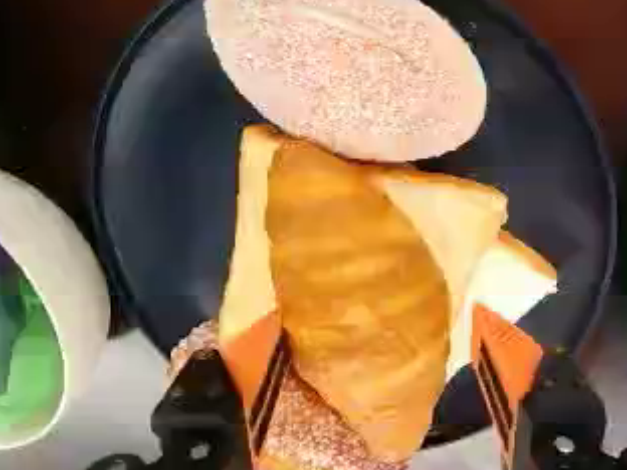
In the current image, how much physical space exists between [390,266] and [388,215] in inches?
0.78

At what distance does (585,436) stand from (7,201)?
25.4cm

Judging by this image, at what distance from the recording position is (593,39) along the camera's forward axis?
182mm

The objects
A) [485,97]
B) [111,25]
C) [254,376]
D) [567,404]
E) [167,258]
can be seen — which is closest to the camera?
[567,404]

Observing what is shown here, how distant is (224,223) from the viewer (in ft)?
0.854

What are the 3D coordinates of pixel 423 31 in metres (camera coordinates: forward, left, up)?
(0.159, -0.037, 0.068)

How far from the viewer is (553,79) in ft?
0.598

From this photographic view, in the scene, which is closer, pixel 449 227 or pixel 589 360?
pixel 449 227

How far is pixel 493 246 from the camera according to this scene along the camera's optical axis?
204 mm

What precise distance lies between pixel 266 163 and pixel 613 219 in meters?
0.148

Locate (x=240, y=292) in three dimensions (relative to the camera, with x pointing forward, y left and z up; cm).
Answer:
(23.3, 3.3, -2.7)

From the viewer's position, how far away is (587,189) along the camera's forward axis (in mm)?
193

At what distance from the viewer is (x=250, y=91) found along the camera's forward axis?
17.7 centimetres

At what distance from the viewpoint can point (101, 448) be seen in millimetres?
361

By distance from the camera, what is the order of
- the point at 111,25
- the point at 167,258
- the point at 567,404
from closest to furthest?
the point at 567,404 → the point at 111,25 → the point at 167,258

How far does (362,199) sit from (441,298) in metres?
0.048

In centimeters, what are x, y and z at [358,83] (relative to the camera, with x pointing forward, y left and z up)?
(16.0, -1.5, 5.0)

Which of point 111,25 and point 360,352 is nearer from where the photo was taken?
point 360,352

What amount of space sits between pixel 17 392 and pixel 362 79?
0.720 ft

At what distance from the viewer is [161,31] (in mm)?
225

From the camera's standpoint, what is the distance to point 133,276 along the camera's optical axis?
281 millimetres

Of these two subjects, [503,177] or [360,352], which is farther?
[503,177]
